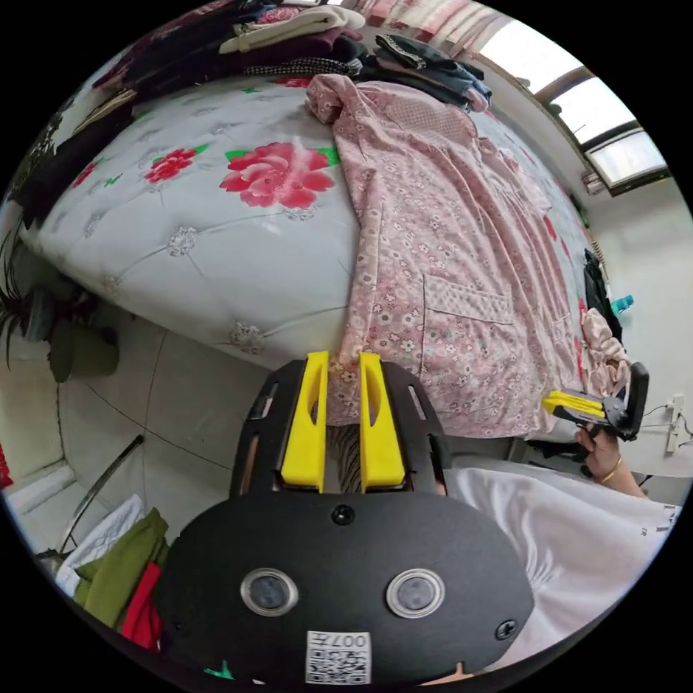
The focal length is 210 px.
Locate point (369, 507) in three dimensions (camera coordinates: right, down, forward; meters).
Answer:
(0.006, 0.044, 0.046)

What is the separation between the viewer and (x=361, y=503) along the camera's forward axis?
0.047m

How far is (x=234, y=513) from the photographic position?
41 mm

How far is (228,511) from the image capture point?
41 millimetres

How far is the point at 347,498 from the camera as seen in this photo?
0.158 feet

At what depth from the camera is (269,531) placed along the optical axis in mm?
38

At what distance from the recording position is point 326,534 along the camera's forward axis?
3.9cm

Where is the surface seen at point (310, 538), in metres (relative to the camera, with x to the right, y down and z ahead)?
(-0.009, 0.048, 0.038)

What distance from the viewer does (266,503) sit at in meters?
0.045

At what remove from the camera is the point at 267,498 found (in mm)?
47

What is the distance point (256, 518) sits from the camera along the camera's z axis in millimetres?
41
